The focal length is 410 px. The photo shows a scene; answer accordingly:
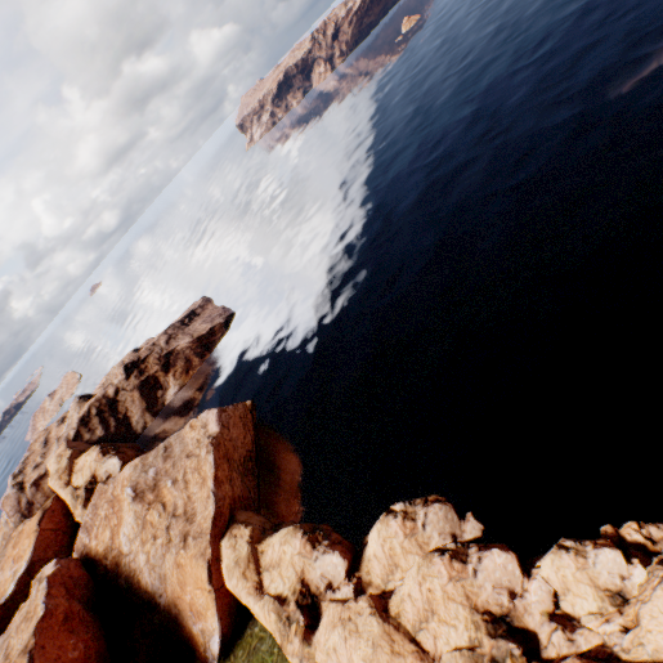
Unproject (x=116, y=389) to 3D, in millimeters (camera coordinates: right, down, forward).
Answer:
(-39558, 10451, 73607)

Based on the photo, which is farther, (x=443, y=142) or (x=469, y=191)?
(x=443, y=142)

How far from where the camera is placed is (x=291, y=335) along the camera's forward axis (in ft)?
196

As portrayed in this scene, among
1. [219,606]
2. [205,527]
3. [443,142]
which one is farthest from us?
[443,142]

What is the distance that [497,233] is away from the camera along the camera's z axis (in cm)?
4380

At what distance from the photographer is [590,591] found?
2129 centimetres

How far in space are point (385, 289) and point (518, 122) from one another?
27630 millimetres

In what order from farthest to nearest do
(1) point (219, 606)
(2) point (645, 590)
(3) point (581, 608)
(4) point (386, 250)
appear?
(4) point (386, 250)
(1) point (219, 606)
(3) point (581, 608)
(2) point (645, 590)

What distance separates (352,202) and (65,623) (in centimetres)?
6799

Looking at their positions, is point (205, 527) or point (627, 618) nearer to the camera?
point (627, 618)

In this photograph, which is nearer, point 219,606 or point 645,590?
point 645,590

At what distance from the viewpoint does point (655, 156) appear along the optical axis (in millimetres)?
36595

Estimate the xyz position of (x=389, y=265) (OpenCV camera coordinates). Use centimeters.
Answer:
(733, -863, 5361)

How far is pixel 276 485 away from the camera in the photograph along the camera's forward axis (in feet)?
142

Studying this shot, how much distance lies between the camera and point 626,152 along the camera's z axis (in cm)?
3896

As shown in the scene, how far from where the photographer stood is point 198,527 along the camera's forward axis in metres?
37.7

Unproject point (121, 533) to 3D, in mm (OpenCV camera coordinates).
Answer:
(-24530, 23409, 47152)

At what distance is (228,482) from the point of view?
40.3 meters

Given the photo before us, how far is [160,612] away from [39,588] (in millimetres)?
15214

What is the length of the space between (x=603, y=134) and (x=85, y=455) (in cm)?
7942

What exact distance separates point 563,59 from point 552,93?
7516 millimetres

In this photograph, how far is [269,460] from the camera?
152 ft

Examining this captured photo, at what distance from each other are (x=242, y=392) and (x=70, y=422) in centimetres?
4088
